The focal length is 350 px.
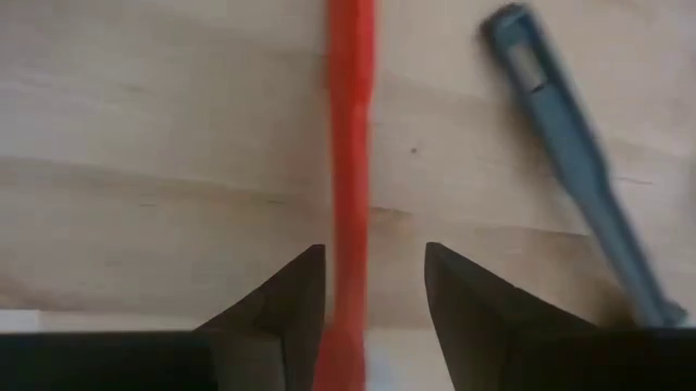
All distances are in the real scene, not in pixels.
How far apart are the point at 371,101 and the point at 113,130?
8.0cm

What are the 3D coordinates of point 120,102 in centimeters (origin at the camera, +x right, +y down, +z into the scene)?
(-6.4, -2.7, 9.9)

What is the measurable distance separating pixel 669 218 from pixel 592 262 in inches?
2.21

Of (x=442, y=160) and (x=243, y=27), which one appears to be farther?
(x=442, y=160)

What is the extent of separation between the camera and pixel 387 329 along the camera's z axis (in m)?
0.151

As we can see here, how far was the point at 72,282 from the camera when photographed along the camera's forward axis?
0.107m

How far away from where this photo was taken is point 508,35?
127 millimetres

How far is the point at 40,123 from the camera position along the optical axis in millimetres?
95

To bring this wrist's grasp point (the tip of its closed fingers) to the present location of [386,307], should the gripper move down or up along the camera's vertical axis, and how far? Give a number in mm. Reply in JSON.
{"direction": "down", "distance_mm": 28}

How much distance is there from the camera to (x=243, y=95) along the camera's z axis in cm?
10.9

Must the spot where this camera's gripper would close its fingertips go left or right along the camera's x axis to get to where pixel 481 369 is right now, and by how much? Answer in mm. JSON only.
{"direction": "right", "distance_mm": 17}

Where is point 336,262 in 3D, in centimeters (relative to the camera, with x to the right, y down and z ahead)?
(-0.3, 2.4, 13.0)

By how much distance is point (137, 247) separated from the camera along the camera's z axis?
110 millimetres

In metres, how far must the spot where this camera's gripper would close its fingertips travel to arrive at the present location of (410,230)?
0.037

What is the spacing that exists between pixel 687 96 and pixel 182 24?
22.8cm

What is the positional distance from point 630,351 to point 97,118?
0.124m

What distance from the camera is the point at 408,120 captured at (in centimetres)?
12.9

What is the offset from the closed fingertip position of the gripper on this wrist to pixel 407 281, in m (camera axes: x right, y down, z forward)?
(0.015, 0.017, 0.039)

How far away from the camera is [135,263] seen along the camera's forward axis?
11.1 cm

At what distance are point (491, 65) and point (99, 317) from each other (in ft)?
0.533

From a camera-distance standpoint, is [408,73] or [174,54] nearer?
[174,54]

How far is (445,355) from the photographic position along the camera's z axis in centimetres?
9.0

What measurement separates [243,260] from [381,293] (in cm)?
5.8

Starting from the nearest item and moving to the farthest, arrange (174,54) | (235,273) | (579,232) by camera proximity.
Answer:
1. (174,54)
2. (235,273)
3. (579,232)

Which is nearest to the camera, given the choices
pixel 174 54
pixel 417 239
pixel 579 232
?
pixel 174 54

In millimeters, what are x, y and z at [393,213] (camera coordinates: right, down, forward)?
(19, 6, 137)

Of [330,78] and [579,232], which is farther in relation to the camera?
[579,232]
